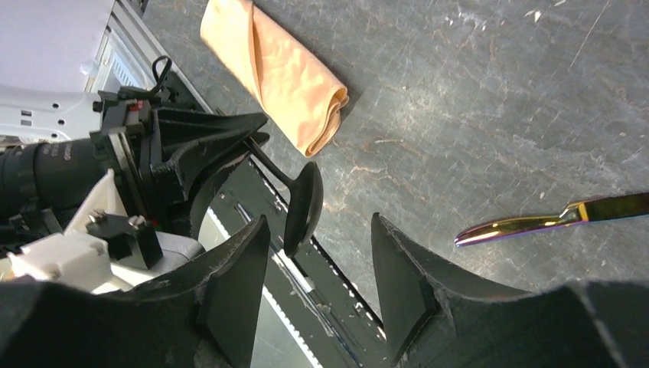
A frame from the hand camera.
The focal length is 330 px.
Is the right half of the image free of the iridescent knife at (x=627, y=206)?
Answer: no
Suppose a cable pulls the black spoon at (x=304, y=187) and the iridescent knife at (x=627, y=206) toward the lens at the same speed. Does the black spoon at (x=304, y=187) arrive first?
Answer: yes
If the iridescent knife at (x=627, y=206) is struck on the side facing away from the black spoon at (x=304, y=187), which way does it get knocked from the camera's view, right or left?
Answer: left
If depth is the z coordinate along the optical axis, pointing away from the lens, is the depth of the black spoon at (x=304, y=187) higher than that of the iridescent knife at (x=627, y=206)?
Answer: no
